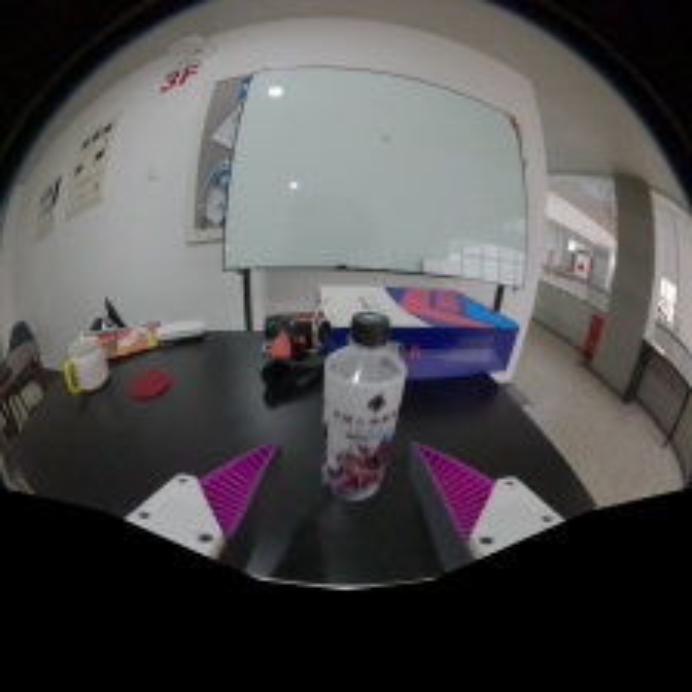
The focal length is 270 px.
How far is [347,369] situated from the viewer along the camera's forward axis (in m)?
0.210

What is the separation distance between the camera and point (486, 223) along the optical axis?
889mm

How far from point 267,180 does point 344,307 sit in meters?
0.574

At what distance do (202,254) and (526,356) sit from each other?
10.961 feet

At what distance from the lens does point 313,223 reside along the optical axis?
832mm

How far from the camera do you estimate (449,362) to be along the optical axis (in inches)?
19.49

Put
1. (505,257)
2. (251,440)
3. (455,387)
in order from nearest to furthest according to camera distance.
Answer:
(251,440)
(455,387)
(505,257)

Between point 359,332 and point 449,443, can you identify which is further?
point 449,443

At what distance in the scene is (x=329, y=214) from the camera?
0.827m

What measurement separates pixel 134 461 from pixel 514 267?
132.7cm

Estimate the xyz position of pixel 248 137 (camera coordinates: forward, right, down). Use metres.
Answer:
(0.692, -0.347, -0.737)

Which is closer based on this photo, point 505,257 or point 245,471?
point 245,471

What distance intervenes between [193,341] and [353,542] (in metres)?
0.553

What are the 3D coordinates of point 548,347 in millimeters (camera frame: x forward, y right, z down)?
(3077, 2900, 35)

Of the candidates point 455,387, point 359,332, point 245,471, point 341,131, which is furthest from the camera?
point 341,131

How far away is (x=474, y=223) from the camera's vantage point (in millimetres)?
884

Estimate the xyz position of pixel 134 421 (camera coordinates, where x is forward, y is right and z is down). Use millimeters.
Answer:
(300, -323, 117)

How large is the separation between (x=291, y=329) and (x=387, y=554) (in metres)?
0.438

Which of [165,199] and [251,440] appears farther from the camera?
[165,199]

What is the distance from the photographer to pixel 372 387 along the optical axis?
19.2cm

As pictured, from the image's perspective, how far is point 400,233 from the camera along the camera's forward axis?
2.859 ft

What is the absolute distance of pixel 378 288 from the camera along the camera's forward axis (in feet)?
2.301

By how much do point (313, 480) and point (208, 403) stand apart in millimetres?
214
